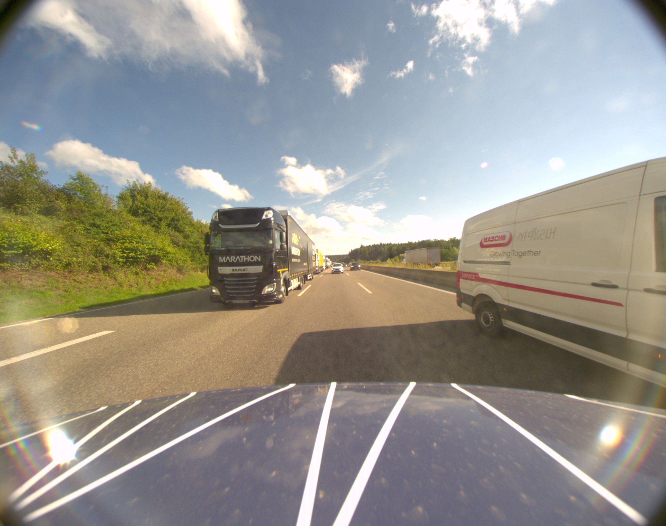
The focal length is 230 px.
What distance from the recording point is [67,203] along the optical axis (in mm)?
18130

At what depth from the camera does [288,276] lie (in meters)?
10.4

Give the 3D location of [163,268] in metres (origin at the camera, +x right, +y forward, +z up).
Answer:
(-15.65, 21.40, -0.25)

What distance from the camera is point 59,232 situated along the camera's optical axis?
1559 centimetres

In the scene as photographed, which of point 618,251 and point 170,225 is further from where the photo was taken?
point 170,225

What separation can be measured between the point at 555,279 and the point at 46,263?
2105cm

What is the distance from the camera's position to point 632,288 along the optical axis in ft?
7.59

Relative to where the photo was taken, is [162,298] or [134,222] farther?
[134,222]

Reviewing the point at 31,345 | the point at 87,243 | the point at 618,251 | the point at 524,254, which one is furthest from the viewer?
the point at 87,243

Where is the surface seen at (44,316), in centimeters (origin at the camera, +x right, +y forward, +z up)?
(-1081, 873, -190)

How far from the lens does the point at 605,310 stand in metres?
2.54

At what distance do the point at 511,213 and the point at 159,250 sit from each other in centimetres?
2380

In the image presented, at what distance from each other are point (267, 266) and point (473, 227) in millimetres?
6202

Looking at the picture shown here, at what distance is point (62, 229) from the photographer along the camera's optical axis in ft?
51.7

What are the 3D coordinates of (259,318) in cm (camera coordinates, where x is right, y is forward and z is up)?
(-237, 745, -167)

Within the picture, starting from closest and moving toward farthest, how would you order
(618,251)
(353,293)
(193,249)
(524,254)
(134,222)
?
(618,251) < (524,254) < (353,293) < (134,222) < (193,249)

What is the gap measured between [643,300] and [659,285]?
7.4 inches

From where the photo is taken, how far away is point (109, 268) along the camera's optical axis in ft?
53.8

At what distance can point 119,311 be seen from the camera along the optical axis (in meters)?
9.47

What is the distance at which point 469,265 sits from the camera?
5.11 m

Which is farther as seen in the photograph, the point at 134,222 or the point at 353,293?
the point at 134,222

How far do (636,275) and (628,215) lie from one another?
3.30ft

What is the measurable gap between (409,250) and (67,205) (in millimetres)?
54995
